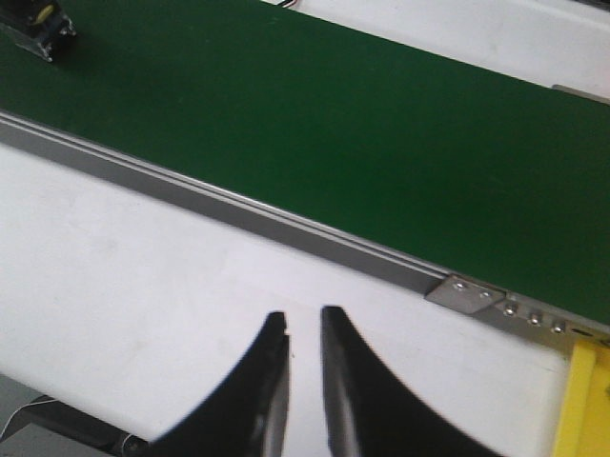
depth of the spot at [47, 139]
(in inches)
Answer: That's 13.0in.
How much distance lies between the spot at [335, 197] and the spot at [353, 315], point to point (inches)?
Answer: That's roughly 3.8in.
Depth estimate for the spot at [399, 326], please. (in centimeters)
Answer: I'd estimate 33.6cm.
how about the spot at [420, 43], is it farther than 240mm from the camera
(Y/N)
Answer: Y
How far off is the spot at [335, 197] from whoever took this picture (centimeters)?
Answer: I'd estimate 29.4cm.
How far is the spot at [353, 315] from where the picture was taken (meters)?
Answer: I'd say 0.338m.
